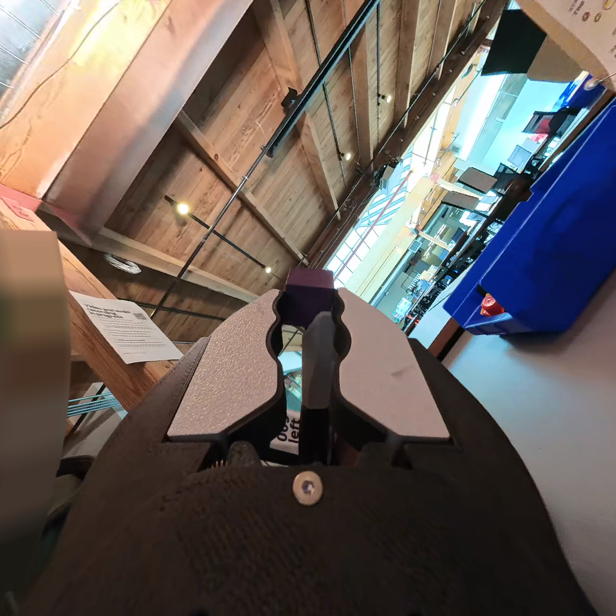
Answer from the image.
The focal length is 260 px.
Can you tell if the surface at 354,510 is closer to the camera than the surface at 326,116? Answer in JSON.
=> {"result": true}
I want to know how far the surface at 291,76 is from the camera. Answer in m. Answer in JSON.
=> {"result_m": 2.77}
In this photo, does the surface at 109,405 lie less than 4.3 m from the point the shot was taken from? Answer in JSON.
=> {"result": true}
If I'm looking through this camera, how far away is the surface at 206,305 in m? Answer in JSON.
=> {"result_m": 4.27}
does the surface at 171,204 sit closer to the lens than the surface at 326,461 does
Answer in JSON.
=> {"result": false}
